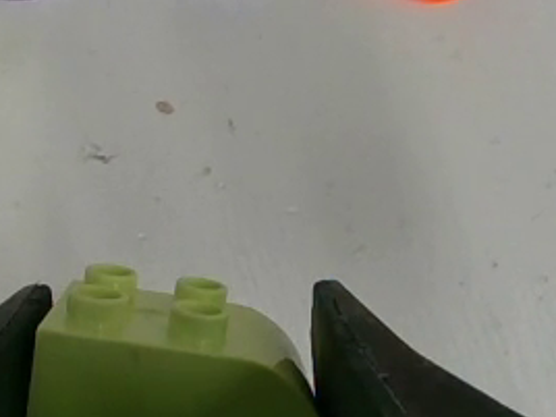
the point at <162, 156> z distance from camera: 260mm
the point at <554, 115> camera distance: 312mm
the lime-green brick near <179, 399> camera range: 123mm
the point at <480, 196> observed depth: 295mm
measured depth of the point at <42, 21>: 255mm
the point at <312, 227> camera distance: 272mm
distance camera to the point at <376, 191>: 282mm
